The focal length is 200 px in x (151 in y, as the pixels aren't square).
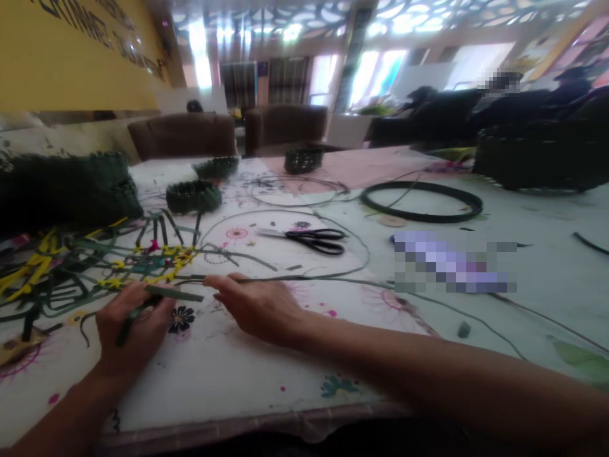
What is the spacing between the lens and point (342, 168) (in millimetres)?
966

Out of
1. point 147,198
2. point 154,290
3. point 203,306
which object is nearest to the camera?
point 154,290

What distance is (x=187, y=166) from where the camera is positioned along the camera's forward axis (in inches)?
32.85

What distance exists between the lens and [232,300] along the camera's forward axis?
19.2 cm

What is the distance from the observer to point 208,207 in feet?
1.655

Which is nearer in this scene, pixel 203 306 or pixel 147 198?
pixel 203 306

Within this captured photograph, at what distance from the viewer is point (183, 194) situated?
0.450m

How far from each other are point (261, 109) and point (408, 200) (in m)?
1.351

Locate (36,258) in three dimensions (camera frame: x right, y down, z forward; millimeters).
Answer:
(-541, 81, 253)

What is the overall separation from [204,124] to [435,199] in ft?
4.609

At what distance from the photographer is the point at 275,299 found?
0.212 m

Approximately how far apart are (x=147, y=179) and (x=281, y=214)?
0.670m

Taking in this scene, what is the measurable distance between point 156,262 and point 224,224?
0.228m

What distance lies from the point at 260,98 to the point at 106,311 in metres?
5.814

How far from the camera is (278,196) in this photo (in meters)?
0.652

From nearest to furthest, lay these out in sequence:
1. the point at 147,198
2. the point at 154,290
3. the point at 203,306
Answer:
the point at 154,290
the point at 203,306
the point at 147,198

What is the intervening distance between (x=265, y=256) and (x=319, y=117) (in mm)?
1715

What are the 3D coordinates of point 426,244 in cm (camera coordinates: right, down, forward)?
(21.6, 4.1, 46.8)

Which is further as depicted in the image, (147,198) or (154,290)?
(147,198)

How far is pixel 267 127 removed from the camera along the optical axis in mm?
1458

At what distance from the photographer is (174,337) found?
224mm

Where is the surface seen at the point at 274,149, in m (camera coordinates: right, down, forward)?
(-0.229, -0.793, 1.532)

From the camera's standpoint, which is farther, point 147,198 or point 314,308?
point 147,198
